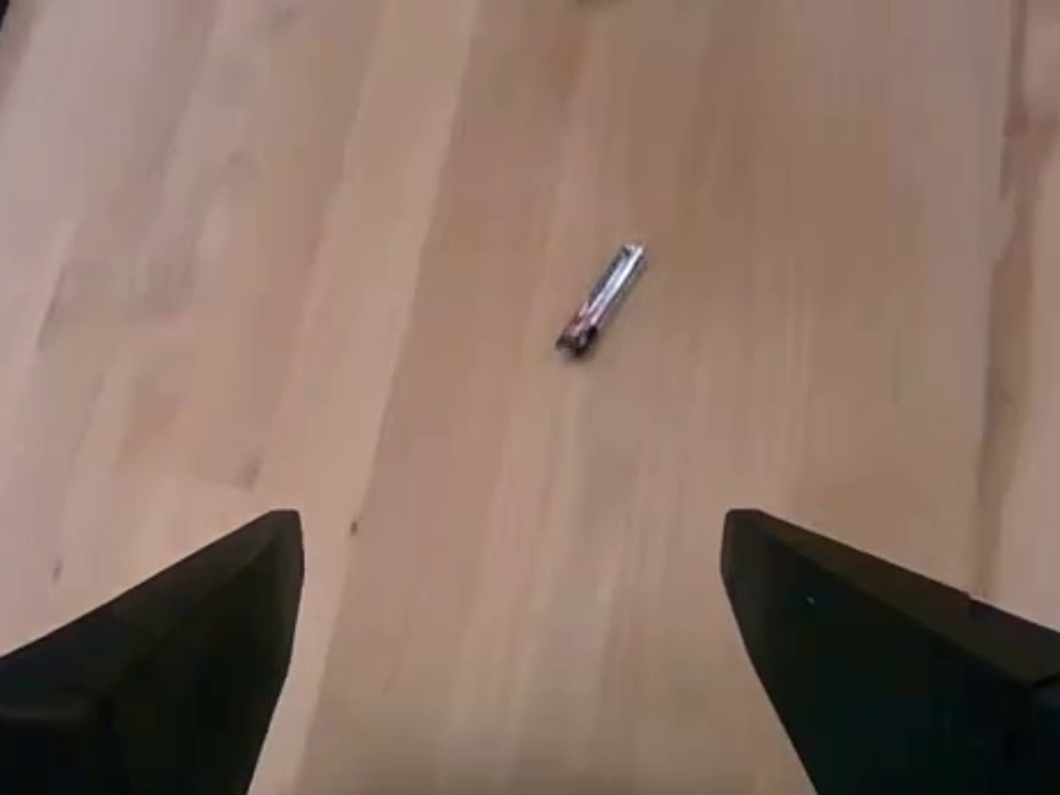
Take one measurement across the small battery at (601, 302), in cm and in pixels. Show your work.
True size ~ 4.5 cm
Edge pixels: (568, 353), (639, 246)
Size in the image = sqrt((639 - 568)**2 + (353 - 246)**2) = 128 px
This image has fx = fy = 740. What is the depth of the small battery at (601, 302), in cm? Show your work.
Depth = focal length * true size / size in the image = 740 * 4.5 / 128 = 26.0 cm
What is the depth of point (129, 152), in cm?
36.5
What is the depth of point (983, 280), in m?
0.221
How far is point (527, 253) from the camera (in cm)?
27.6
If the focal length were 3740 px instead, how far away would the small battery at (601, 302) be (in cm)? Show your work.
Depth = focal length * true size / size in the image = 3740 * 4.5 / 128 = 131.5 cm
